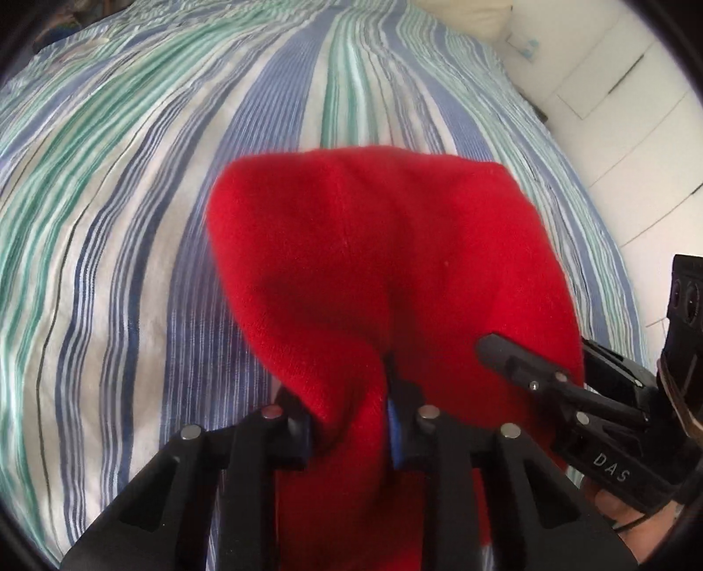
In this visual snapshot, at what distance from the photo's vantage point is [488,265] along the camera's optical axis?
135mm

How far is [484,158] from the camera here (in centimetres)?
23.5

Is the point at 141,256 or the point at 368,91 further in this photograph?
the point at 368,91

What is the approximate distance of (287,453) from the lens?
0.065 metres

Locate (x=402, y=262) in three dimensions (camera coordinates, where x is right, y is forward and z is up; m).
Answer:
(0.026, 0.127, 0.013)

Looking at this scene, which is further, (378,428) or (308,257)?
(308,257)

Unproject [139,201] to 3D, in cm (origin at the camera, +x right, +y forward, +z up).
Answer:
(-11.7, 11.3, 5.0)

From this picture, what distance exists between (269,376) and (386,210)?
9.6cm

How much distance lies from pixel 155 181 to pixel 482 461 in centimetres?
20.1

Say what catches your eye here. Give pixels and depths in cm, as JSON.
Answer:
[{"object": "striped bedspread", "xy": [131, 198], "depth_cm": 11.1}]

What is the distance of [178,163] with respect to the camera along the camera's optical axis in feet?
0.424

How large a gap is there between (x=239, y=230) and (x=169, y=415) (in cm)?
8.4

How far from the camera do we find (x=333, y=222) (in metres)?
0.116

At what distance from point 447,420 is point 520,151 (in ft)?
1.305

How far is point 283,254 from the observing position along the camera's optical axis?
0.336 feet

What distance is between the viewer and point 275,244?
10.2 cm

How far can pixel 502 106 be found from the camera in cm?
43.7

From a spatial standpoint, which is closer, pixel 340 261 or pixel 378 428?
pixel 378 428
